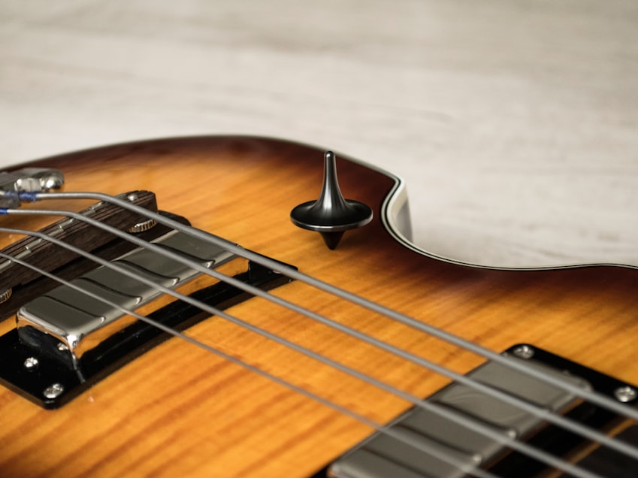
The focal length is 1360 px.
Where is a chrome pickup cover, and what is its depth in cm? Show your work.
Position in the image: (116, 289)
Opposite edges: (19, 330), (216, 246)
Size in the image = √((216 - 19)² + (330 - 246)²) = 214 px
True size ≈ 6.3 cm
Distance = focal length × true size / size in the image = 1360 × 6.3 / 214 = 40.0 cm
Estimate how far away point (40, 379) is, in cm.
38.5
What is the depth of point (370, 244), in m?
0.444
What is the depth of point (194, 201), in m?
0.489
